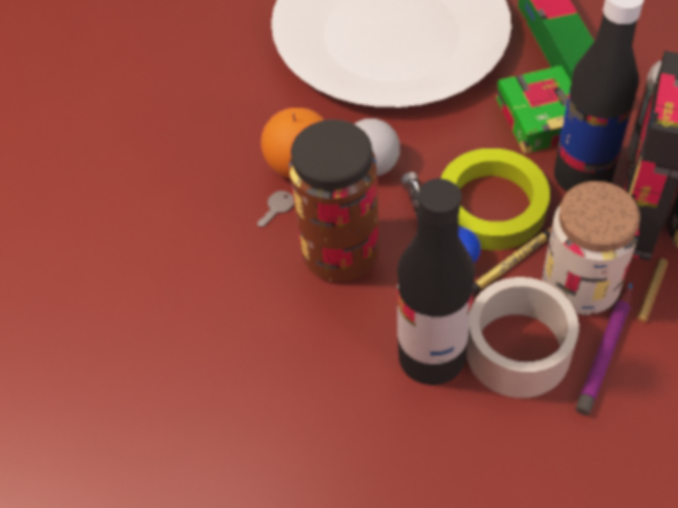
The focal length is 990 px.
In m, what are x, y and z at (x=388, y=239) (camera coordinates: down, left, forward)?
(-0.014, -0.048, 0.950)

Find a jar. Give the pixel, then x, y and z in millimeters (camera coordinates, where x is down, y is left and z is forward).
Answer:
[592, 245], at (-7, -209, 802)

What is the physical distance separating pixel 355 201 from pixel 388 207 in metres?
0.149

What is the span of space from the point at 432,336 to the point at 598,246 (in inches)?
6.19

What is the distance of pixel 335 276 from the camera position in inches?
35.89

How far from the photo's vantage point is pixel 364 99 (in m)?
1.025

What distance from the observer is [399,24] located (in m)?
1.112

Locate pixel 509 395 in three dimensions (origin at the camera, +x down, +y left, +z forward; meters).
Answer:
(0.123, -0.147, 0.847)

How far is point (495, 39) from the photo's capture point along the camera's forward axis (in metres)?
1.070

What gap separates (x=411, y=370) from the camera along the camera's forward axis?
0.850 metres

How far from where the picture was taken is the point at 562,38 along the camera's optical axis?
104.0 cm

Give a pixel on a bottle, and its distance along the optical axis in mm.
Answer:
(435,289), 738 mm

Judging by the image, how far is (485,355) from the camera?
81.8 centimetres

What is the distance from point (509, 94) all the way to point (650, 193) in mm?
221

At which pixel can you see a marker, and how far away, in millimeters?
[603,355], 850 millimeters

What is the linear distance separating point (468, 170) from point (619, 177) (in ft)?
0.507

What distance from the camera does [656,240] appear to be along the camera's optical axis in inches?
35.07
